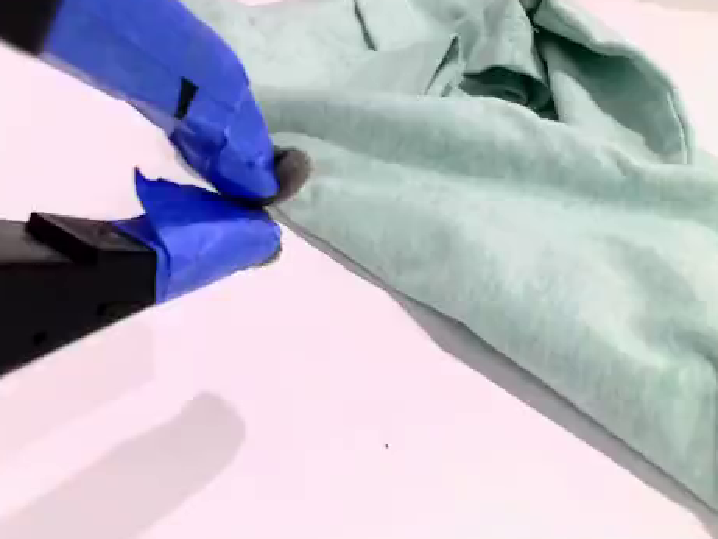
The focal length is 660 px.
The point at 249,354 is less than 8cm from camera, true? No.
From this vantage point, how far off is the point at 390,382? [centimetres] 15.8cm.
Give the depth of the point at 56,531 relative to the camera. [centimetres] 13.4cm.
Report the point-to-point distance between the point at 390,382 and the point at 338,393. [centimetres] 1.2cm.
